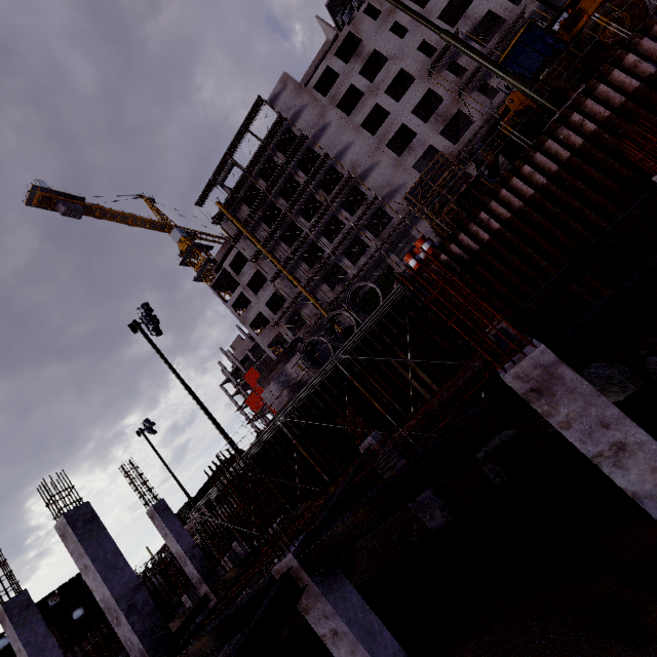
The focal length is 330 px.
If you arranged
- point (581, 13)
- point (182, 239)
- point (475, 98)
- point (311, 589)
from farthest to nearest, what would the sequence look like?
point (182, 239) > point (475, 98) > point (581, 13) > point (311, 589)

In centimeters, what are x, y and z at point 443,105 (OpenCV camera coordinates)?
(1192, -2305, 3391)

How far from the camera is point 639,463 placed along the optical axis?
11.7 feet

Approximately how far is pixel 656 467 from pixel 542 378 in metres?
1.39

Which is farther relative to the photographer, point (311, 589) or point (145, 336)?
point (145, 336)

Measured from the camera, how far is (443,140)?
3419 cm

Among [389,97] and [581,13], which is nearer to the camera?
[581,13]

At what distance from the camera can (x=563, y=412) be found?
12.5ft

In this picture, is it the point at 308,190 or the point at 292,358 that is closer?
the point at 292,358

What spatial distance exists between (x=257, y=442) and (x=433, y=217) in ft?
41.1

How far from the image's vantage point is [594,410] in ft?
12.1

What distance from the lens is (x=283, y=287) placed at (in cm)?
4300

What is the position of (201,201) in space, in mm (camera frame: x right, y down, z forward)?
(-17705, -17705, 45875)

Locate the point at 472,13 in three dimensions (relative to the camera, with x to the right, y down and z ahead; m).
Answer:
(14.16, -30.89, 32.25)

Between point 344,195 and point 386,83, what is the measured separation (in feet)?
40.3

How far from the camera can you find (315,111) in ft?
129

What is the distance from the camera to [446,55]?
110 ft

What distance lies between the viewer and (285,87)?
1594 inches

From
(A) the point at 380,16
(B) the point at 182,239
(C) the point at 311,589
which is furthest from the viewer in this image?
(B) the point at 182,239

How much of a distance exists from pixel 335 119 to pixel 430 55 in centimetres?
1325

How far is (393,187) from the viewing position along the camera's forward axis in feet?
120

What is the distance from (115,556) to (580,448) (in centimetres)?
1007

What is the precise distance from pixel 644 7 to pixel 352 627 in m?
20.3
